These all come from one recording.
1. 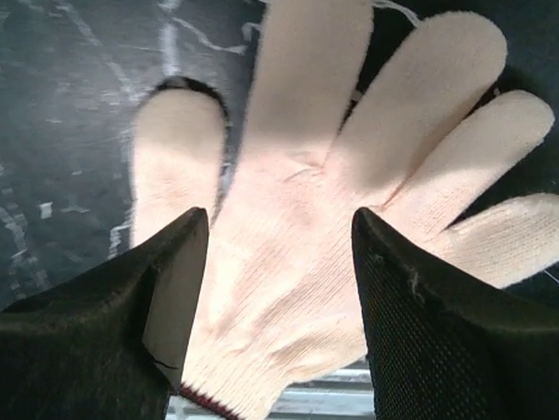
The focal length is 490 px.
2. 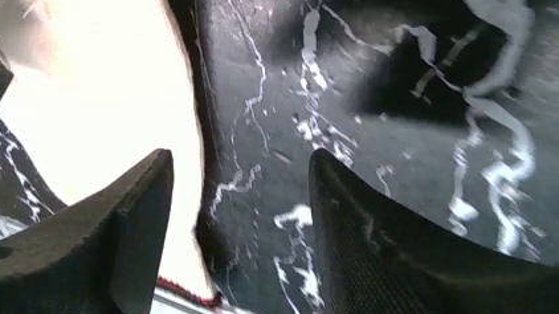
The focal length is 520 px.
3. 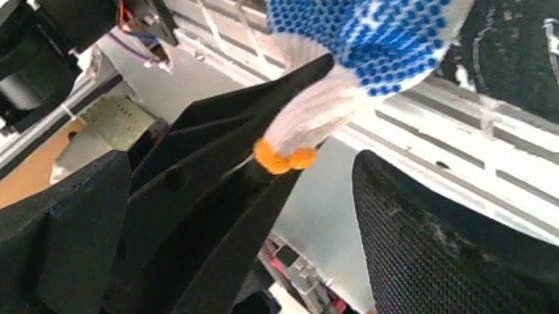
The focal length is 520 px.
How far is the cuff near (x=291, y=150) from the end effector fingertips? 3.9 cm
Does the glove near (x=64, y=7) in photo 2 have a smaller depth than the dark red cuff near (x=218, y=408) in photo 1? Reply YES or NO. YES
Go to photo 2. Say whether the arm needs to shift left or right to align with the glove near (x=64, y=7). left
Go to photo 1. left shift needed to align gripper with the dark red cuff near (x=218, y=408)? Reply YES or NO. YES
